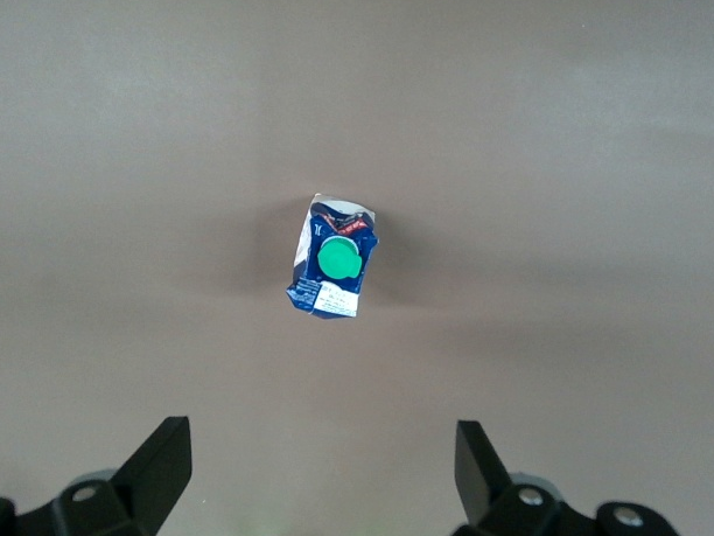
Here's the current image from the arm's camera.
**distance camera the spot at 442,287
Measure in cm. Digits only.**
57.3

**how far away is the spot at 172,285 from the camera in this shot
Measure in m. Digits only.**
0.571

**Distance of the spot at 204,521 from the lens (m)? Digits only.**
0.660

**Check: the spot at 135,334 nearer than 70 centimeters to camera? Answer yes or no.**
Yes.

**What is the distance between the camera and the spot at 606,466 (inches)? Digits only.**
25.1

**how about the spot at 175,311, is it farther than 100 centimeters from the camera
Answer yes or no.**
No.

